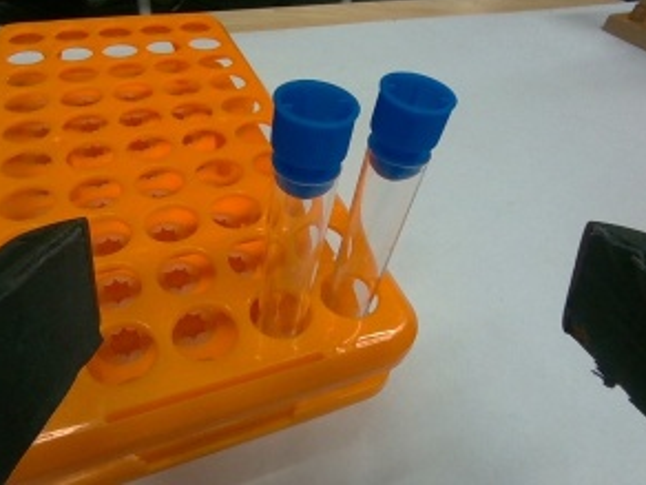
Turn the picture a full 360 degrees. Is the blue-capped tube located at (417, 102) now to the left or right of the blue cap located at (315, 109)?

right

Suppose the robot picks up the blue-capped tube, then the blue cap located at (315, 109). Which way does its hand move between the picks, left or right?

left

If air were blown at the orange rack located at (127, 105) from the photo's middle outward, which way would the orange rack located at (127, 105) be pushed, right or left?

left

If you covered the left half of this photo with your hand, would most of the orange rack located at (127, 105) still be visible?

no

